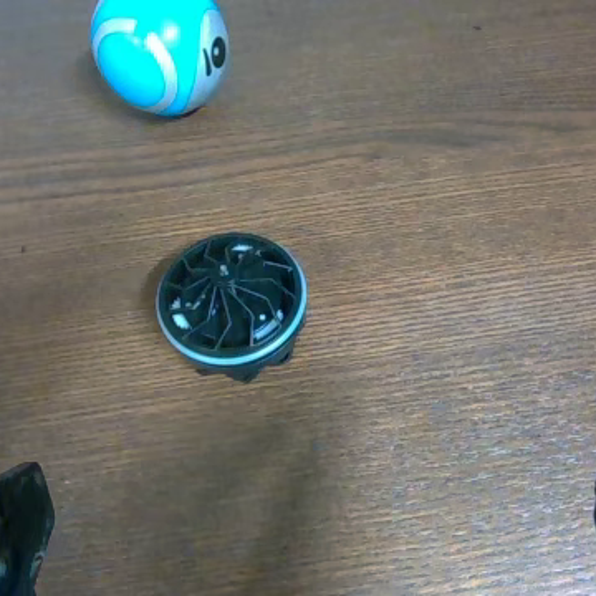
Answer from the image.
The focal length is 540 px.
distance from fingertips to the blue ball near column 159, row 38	20 cm
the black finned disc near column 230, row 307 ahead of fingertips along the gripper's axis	9 cm
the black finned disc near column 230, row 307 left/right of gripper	left
